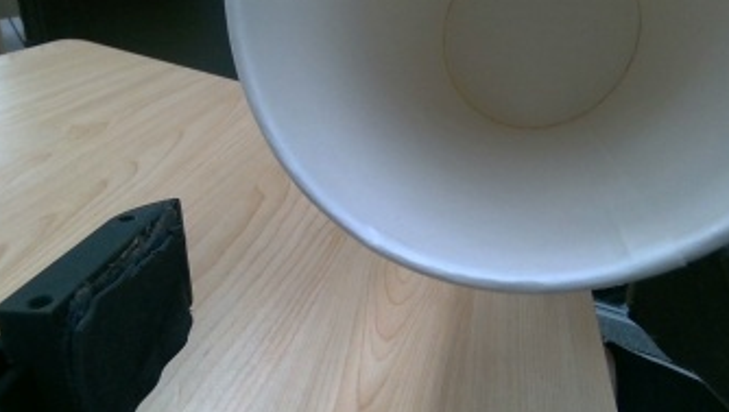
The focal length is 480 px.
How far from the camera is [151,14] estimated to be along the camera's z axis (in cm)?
119.4

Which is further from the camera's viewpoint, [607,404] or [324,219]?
[324,219]

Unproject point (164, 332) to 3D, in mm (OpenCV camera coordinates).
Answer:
(-35, 22, 82)

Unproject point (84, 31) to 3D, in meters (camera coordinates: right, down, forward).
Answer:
(-0.761, -0.474, 1.275)

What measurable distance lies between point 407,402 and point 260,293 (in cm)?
10.2

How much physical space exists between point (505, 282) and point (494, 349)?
22.2 cm

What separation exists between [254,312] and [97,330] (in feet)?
0.661

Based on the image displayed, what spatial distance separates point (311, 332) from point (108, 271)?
19.6 cm

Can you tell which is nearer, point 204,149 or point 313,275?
point 313,275

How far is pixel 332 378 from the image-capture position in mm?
235

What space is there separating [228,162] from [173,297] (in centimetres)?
32.0

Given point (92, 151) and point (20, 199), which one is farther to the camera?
point (92, 151)

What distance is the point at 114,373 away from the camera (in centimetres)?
7.0

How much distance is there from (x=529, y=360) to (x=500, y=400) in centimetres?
3.6

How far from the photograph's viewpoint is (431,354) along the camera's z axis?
25.9cm

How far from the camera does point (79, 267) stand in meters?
0.069

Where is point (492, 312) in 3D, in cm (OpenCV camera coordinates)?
(8.0, 6.7, 29.6)

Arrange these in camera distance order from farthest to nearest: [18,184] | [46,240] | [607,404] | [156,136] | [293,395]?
[156,136] > [18,184] > [46,240] > [607,404] > [293,395]

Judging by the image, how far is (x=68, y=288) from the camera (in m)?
0.064

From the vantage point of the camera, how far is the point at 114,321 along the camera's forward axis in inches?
2.71

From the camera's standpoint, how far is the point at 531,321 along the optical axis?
29.5 centimetres

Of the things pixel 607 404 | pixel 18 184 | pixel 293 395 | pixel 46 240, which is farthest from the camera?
pixel 18 184

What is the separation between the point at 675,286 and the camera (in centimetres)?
7.0
